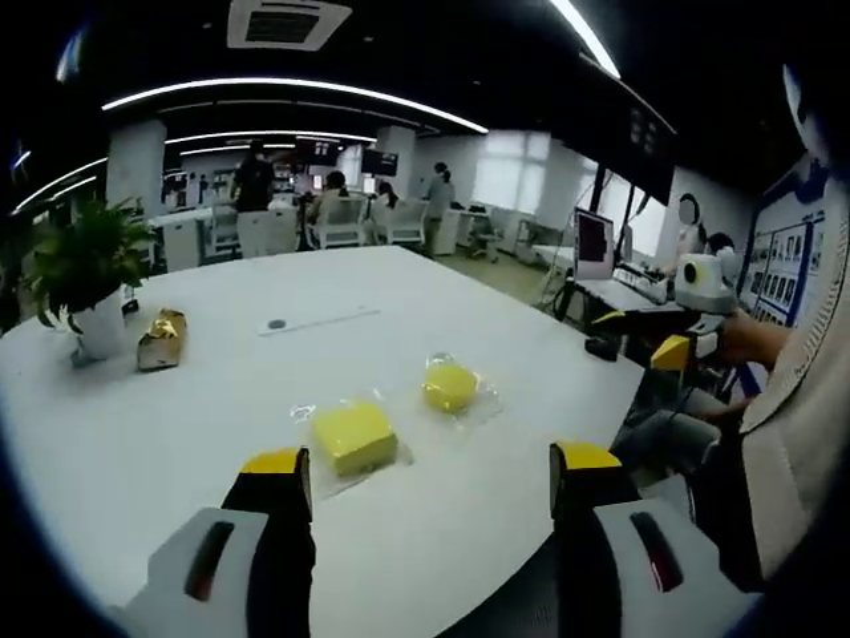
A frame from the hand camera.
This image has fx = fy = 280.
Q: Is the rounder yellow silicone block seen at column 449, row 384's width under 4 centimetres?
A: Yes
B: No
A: B
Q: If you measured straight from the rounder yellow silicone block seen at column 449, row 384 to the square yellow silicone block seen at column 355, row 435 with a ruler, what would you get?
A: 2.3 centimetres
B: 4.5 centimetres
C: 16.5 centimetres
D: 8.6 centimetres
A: C
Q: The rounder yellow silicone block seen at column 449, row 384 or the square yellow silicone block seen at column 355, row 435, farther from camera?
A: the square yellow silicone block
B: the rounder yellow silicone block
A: B
